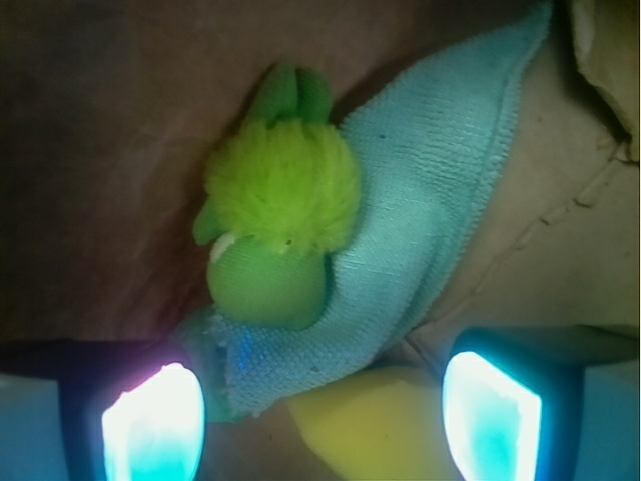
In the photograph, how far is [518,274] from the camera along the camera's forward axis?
0.360 feet

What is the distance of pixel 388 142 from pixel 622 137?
0.081 meters

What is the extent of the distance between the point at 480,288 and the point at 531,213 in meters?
0.030

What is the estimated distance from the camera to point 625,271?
0.099 meters

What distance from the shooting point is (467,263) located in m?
0.114

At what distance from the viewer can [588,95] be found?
0.101 m

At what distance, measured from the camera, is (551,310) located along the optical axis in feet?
0.349

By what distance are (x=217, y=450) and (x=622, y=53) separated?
0.212 metres

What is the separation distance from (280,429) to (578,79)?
0.555 ft

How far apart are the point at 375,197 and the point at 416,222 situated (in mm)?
15

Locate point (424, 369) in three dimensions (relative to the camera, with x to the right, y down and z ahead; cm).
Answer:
(4.2, 4.4, 11.4)

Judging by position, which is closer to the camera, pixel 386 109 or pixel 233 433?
pixel 386 109

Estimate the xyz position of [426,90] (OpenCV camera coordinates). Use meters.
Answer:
(0.037, -0.047, 0.098)

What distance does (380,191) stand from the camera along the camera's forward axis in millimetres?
99

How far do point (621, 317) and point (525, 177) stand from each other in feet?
0.187

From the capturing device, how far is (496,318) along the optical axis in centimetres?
11.1

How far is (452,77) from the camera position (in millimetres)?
98

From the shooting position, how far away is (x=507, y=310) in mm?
110

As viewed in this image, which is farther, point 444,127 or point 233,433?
point 233,433

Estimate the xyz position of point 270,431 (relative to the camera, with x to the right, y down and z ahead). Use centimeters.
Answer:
(-1.4, 7.7, 13.3)
